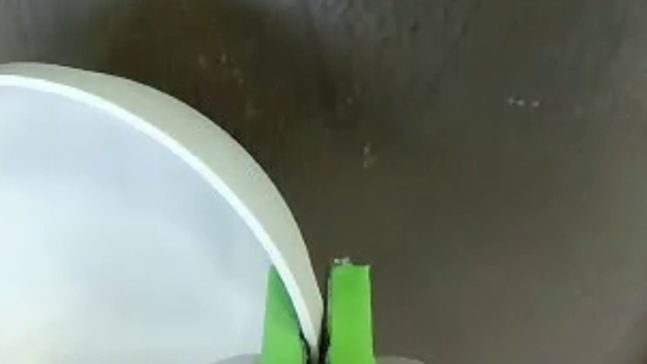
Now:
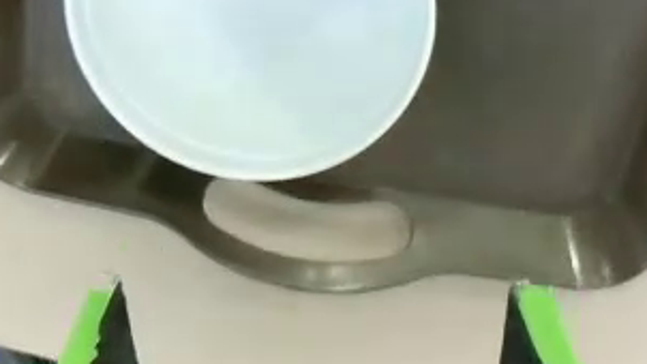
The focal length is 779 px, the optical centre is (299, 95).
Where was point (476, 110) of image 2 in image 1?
[449, 359]
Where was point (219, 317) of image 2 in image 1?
out of view
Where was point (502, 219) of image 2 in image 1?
out of view
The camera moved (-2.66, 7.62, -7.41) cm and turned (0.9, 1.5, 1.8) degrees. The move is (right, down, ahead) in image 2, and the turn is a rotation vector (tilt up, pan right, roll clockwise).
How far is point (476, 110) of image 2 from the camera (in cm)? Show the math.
Match in image 1: (449, 359)
Lens distortion: too large to triangulate
Depth by eye: about 29.8 cm
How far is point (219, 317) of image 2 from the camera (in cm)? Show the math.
Match in image 1: out of view, so can't triangulate
Depth by eye: about 36.0 cm
